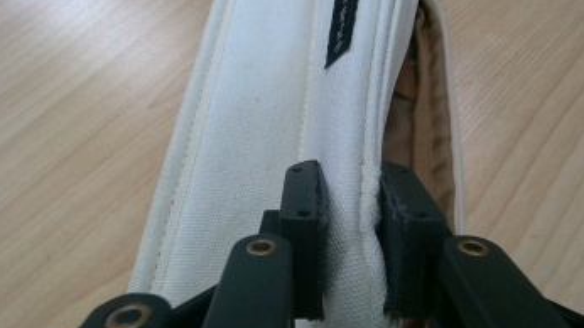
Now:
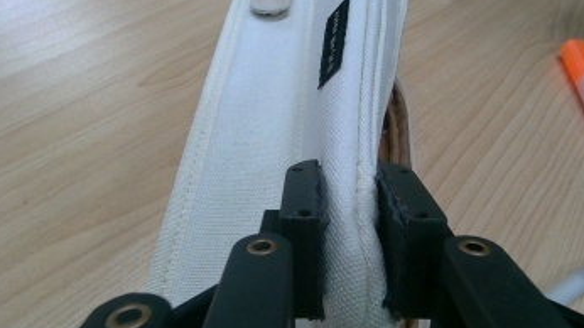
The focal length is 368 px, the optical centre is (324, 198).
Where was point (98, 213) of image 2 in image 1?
[116, 263]
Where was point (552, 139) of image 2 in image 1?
out of view
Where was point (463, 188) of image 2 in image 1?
[563, 173]
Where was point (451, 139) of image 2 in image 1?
[540, 104]
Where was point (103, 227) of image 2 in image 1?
[121, 279]
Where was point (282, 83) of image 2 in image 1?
[301, 74]
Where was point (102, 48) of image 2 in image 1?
[113, 72]
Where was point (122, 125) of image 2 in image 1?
[135, 157]
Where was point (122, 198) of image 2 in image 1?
[138, 243]
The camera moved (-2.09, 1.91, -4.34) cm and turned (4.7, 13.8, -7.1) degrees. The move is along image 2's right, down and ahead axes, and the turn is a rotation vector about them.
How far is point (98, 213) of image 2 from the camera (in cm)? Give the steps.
Match in image 1: (116, 263)
Lens distortion: small
With the camera's turn undone = (116, 263) rotated by (-4.7, -13.8, 7.1) degrees = (-38, 273)
Shift in x = -38 - 98 = -136 px
Pixels from centre = -38 - 324 = -362 px
Depth = (focal length × move right - pixels from centre × move ahead) / shift = (368 × (-2.09) - (-362) × (-4.34)) / (-136) = (-769.12 - 1571.08) / (-136) = -2340.2 / (-136) = 17.2 cm
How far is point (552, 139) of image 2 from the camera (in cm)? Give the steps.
Match in image 1: out of view, so can't triangulate
Estimated depth ≈ 25.4 cm
